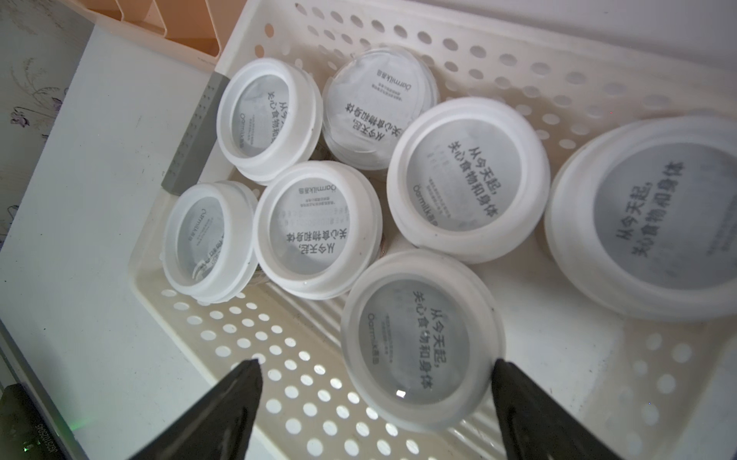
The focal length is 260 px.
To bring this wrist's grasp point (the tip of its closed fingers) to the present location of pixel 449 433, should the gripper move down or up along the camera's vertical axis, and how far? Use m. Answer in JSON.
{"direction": "down", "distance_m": 0.077}

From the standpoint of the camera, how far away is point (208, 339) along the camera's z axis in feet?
0.523

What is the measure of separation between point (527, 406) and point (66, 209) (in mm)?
538

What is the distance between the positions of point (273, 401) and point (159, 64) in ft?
1.286

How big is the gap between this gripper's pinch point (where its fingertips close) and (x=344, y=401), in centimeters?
9.1

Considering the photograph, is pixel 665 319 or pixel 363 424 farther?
pixel 363 424

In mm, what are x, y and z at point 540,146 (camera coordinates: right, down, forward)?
(69, -31, 105)

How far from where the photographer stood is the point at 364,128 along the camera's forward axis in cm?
15.6

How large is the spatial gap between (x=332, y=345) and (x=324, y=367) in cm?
2.0

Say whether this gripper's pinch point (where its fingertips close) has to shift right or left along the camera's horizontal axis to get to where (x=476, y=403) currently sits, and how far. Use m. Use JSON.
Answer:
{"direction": "right", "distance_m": 0.041}

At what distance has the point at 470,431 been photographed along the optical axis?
168mm

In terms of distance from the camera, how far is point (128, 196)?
312mm

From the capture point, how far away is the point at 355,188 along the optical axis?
0.130 metres

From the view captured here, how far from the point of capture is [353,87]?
0.159 m

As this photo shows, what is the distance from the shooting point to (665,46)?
16.3 cm

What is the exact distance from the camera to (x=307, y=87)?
5.99 inches

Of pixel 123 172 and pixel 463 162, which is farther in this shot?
pixel 123 172

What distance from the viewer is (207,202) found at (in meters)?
0.162

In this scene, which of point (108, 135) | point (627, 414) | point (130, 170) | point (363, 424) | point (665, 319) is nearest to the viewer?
point (665, 319)

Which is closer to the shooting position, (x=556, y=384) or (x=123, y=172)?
(x=556, y=384)

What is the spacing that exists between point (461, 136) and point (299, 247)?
0.098m

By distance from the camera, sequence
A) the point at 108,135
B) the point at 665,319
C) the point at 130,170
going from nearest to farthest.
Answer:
1. the point at 665,319
2. the point at 130,170
3. the point at 108,135

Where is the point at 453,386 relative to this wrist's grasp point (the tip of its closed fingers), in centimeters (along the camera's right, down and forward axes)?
(3.3, 1.0, 1.1)

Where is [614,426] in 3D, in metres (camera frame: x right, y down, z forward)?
(0.119, 0.091, 0.126)

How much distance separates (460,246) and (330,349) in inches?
5.63

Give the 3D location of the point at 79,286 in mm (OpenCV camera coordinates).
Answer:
(-363, 68, 321)

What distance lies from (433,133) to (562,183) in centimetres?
5.6
